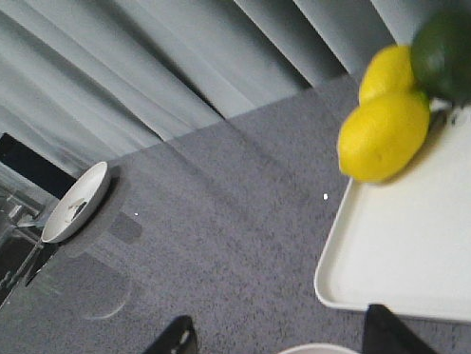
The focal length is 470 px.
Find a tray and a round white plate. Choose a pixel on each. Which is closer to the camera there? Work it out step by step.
Tray: pixel (470, 238), depth: about 33.0 cm
Round white plate: pixel (92, 186), depth: about 107.8 cm
Comparison: 33.0 < 107.8
Closer: tray
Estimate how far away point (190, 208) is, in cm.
67.0
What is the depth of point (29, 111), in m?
1.120
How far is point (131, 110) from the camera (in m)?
0.903
